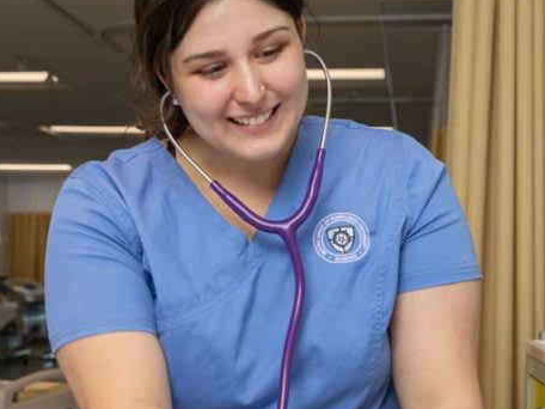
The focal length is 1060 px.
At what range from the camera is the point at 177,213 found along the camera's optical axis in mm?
1216

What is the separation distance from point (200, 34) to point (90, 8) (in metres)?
4.12

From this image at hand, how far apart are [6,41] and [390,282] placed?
16.3 ft

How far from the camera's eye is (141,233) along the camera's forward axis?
45.9 inches

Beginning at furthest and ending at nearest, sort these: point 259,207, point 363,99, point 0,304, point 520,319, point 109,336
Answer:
1. point 0,304
2. point 363,99
3. point 520,319
4. point 259,207
5. point 109,336

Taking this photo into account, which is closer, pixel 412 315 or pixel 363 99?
pixel 412 315

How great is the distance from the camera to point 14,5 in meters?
5.04

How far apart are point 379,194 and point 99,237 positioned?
33cm

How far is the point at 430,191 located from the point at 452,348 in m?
0.19

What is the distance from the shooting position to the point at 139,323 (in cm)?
108

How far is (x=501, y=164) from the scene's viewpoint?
2563 millimetres

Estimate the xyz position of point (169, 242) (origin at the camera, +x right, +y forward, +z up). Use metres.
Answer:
(-0.12, 1.19, -0.04)

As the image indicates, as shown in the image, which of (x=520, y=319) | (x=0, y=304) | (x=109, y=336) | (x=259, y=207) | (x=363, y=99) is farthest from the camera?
(x=0, y=304)

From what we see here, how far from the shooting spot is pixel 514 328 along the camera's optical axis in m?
2.58

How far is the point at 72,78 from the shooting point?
6.87m

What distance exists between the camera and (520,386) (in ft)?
8.40

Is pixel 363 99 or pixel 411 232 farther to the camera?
pixel 363 99

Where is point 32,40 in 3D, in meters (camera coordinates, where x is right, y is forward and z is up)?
(-1.29, 5.77, 0.88)

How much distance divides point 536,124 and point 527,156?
0.26 feet

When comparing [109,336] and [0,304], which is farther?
[0,304]

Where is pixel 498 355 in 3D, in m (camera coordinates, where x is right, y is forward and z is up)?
(0.55, 2.58, -0.37)

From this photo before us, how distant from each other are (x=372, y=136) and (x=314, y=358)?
0.29 m

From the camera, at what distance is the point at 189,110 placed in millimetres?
1135
